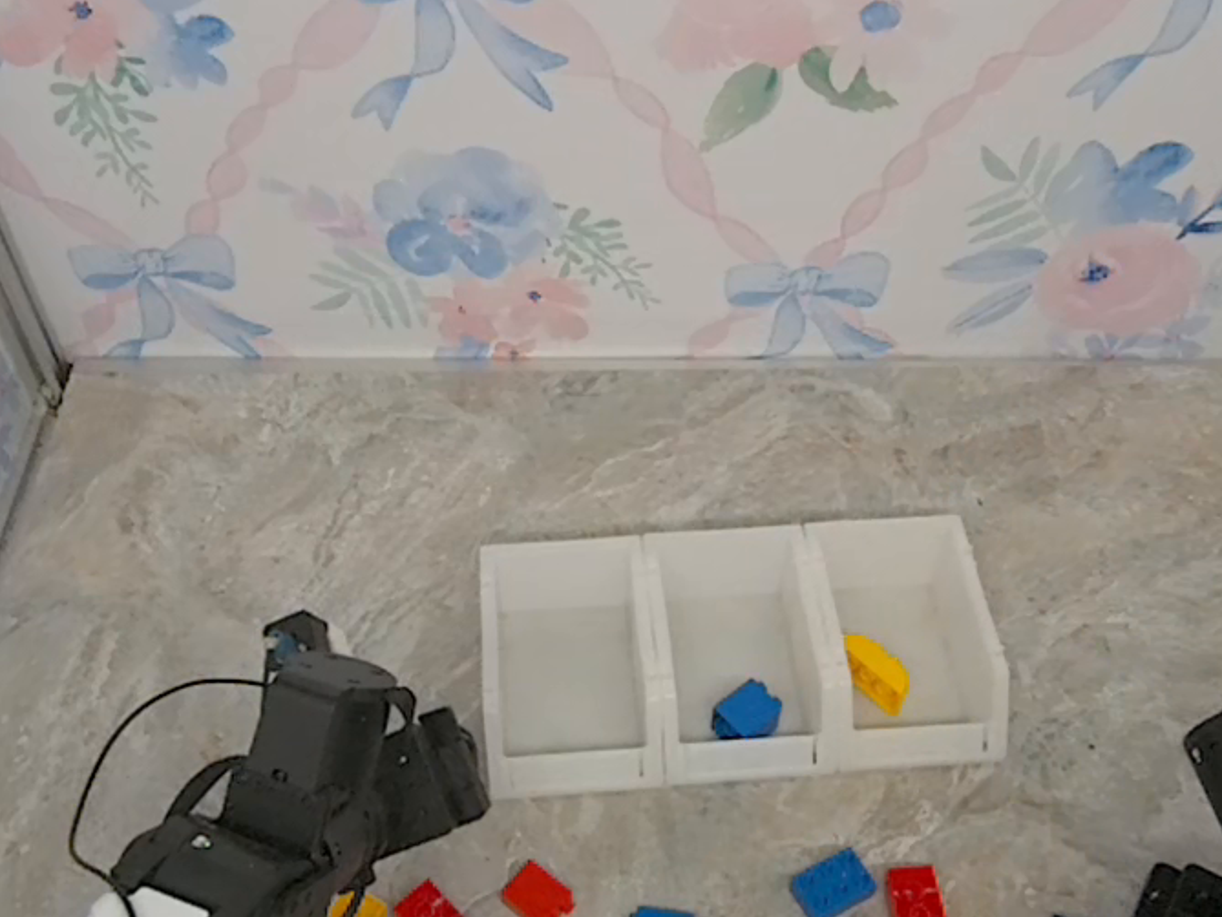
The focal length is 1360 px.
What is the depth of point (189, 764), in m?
0.98
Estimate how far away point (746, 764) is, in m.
0.96
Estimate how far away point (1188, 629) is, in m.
1.07
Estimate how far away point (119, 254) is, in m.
1.18
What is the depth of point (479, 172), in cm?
111.7
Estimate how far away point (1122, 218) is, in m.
1.15
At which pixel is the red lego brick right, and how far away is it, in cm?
(914, 892), 91.2 cm
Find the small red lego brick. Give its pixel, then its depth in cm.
(530, 890), 92.1 cm
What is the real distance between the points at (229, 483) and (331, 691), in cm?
54.8
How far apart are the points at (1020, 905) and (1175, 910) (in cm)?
17.1
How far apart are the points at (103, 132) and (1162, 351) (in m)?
0.94
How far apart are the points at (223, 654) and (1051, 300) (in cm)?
76.9
